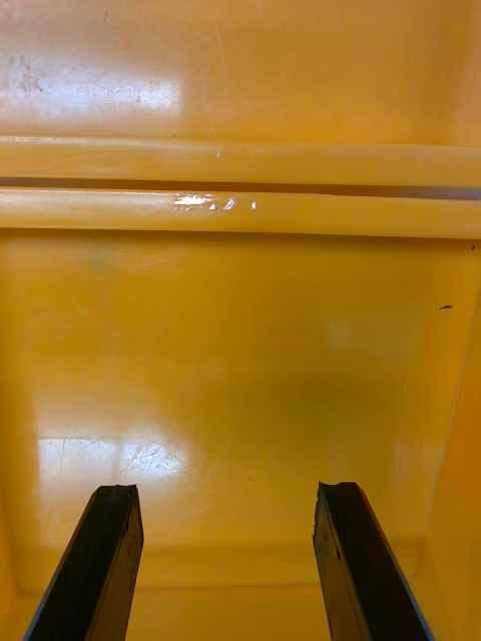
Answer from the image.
Pixel 344,422 lies at roughly 257 millimeters from the camera.
Pixel 299,183 lies at roughly 149 millimeters from the camera.
Pixel 337,88 lies at roughly 198 millimeters from the camera.
Pixel 160,249 lies at roughly 216 millimeters from the camera.
